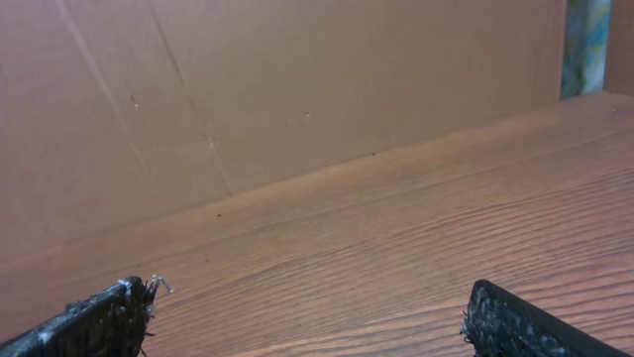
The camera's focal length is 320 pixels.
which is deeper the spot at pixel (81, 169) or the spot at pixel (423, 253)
The spot at pixel (81, 169).
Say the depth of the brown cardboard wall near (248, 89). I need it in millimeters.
583 mm.
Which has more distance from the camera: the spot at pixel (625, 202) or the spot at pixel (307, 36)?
The spot at pixel (307, 36).
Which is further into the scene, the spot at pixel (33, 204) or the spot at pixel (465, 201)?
The spot at pixel (33, 204).
